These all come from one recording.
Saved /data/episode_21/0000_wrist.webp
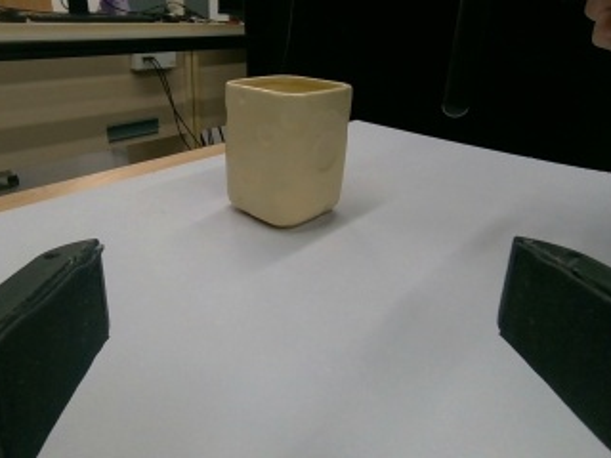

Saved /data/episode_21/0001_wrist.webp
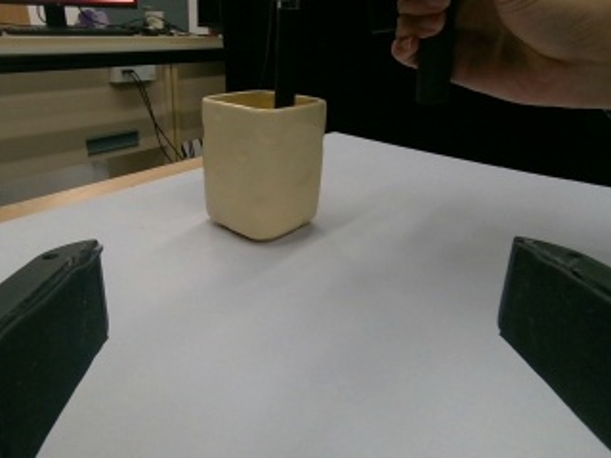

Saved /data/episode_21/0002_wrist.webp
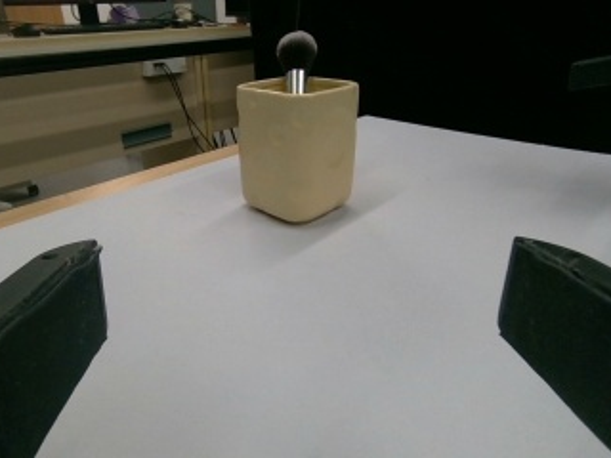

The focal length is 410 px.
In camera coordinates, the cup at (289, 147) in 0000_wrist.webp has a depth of 12 in.
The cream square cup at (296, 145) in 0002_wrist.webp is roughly 4 in across.
